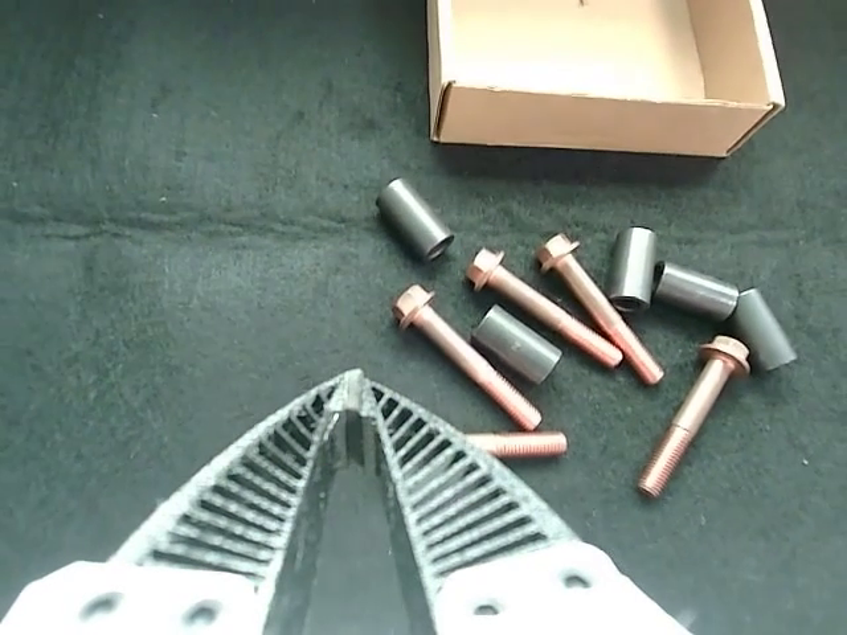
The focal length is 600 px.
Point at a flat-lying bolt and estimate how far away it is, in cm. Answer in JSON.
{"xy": [512, 443], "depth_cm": 22.9}
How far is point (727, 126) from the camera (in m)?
0.264
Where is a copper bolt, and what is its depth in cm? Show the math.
Location: (724, 353)
Edges: (644, 469), (737, 341)
Span in the image = sqrt((737 - 644)^2 + (469 - 341)^2) = 158 px
True span: about 6.4 cm
Depth = focal length * true span / span in the image = 600 * 6.4 / 158 = 24.3 cm
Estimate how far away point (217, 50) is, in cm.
27.1
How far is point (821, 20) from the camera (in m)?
0.330
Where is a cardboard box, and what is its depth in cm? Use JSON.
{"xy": [637, 76], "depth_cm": 27.5}
